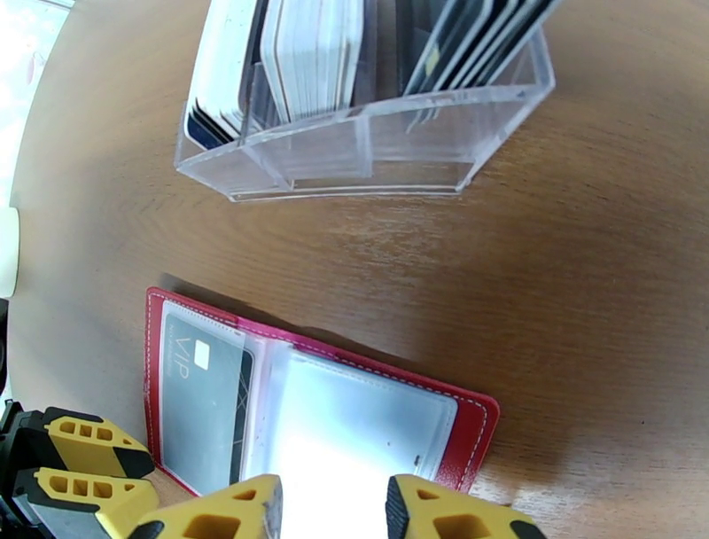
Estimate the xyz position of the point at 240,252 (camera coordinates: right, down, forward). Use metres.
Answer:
(-0.045, -0.016, 0.147)

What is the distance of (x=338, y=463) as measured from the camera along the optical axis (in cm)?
13.0

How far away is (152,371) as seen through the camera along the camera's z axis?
0.555ft

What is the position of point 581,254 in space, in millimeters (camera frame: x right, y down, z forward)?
(71, -11, 97)

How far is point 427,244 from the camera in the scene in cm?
11.7

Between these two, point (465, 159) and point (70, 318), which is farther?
point (70, 318)

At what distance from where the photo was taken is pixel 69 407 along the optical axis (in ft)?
0.798

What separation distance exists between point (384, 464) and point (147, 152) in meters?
0.193

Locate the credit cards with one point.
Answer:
(315, 52)

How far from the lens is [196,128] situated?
0.084m

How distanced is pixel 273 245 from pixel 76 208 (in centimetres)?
19.5

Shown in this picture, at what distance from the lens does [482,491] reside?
111 millimetres

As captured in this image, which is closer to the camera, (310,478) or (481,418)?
(481,418)

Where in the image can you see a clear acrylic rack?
[355, 156]

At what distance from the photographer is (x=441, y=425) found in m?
0.114

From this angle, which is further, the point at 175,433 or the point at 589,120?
the point at 175,433

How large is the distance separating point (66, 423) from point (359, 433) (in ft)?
0.523

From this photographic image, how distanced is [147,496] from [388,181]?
0.174 meters

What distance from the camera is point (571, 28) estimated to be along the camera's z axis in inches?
3.38
